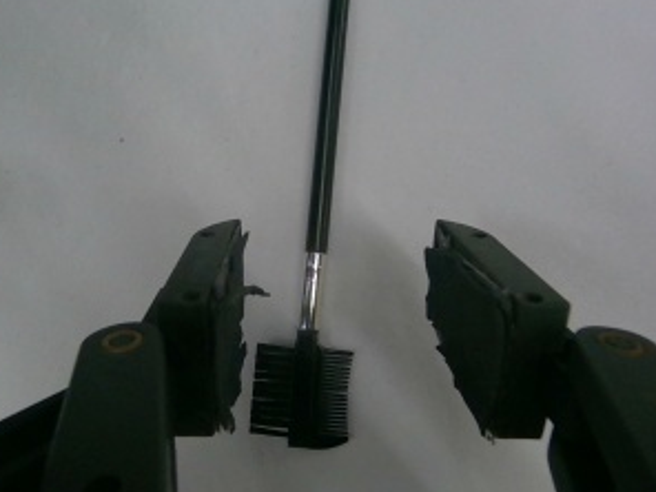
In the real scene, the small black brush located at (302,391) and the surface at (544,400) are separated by 0.06 m, point to point.
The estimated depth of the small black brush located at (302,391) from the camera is 0.12 m.
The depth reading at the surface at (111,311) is 0.13 m.
